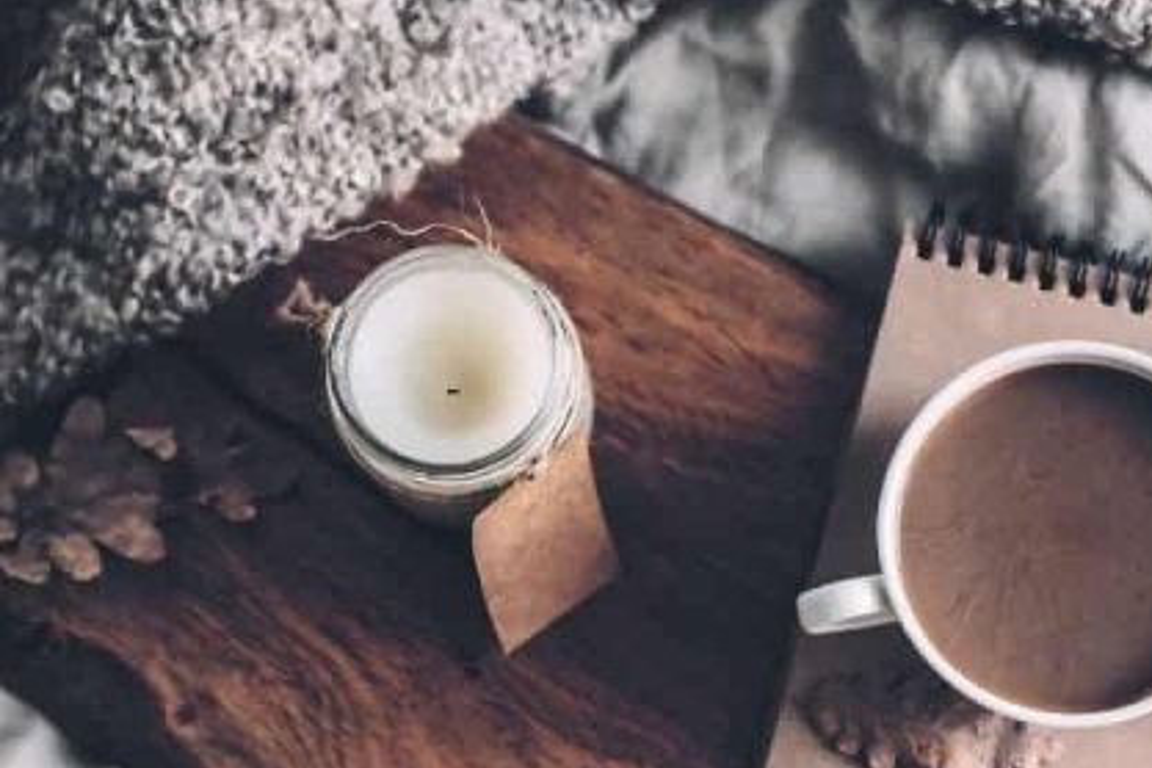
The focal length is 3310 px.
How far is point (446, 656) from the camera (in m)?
0.864
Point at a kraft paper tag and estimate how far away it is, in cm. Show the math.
Pixel: (542, 545)
Opposite edges: (506, 653), (584, 435)
Apparent size = sqrt((584 - 506)^2 + (653 - 435)^2) = 232 px
Real size ≈ 5.8 cm
Depth = focal length * real size / apparent size = 3310 * 5.8 / 232 = 82.8 cm
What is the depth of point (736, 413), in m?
0.870
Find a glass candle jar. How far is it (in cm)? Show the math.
Pixel: (454, 377)
Opposite edges: (429, 517), (476, 250)
Apparent size = sqrt((476 - 429)^2 + (517 - 250)^2) = 271 px
Real size ≈ 6.7 cm
Depth = focal length * real size / apparent size = 3310 * 6.7 / 271 = 81.8 cm
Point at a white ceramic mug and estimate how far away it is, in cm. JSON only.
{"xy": [890, 578], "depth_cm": 80.3}
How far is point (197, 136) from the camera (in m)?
0.853
